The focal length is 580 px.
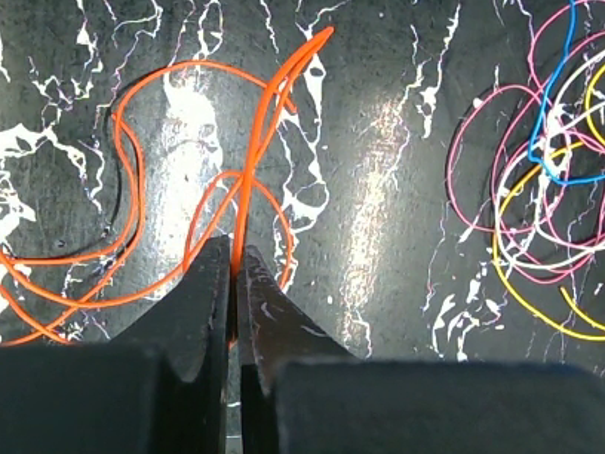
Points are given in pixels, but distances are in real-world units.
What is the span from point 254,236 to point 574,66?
209 millimetres

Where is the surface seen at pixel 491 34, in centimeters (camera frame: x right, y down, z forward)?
(10.0, -10.3, 31.0)

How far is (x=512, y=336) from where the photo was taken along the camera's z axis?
1.248 feet

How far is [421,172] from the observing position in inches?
12.54

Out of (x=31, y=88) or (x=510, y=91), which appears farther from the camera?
(x=510, y=91)

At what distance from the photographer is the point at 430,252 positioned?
1.105 ft

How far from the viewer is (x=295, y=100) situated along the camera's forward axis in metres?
0.28

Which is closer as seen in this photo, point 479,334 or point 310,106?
point 310,106

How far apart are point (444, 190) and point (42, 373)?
30.6cm

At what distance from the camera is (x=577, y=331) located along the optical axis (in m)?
0.40

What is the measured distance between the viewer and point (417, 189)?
0.32 m

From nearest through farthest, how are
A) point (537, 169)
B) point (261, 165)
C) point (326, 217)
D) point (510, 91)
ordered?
point (261, 165)
point (326, 217)
point (510, 91)
point (537, 169)

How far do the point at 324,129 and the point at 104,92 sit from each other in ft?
0.35

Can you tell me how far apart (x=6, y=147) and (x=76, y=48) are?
5.2 cm

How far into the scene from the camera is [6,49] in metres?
0.22

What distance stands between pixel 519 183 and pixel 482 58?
7.8 centimetres

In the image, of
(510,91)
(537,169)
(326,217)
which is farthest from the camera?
(537,169)

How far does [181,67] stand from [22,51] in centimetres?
6.7

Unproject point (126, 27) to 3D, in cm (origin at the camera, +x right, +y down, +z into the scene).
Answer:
(-7.6, -8.6, 23.8)

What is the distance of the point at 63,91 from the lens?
0.24m

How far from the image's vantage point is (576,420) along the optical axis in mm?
35

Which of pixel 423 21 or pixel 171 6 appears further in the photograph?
pixel 423 21

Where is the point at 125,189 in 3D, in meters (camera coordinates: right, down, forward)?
(-0.081, -0.017, 0.259)
